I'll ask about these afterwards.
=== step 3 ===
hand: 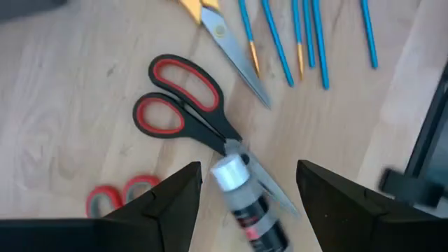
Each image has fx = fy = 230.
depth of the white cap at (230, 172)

About 7.2 inches

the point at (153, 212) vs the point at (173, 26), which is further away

The point at (173, 26)

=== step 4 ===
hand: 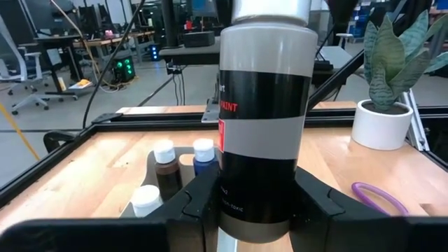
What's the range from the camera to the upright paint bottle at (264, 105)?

About 2.8 inches

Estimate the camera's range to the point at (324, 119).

About 21.3 inches

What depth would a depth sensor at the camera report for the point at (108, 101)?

About 130.6 inches

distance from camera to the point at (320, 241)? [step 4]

About 2.5 inches

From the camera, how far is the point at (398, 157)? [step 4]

About 16.4 inches

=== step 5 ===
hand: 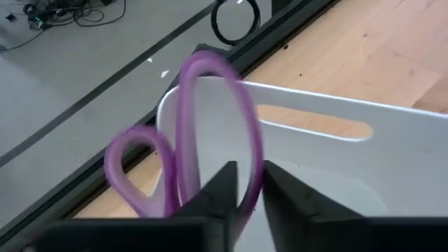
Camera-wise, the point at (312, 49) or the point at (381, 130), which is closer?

The point at (381, 130)

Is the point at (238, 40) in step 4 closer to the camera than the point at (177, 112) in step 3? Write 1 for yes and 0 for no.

1

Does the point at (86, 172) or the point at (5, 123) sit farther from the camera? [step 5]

The point at (5, 123)

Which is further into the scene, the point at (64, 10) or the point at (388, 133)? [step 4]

The point at (64, 10)

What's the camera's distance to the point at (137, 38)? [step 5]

About 61.4 inches

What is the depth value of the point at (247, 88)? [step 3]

About 8.2 inches

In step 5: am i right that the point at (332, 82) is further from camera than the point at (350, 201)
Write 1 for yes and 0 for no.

1

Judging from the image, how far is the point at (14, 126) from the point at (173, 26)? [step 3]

About 6.7 inches

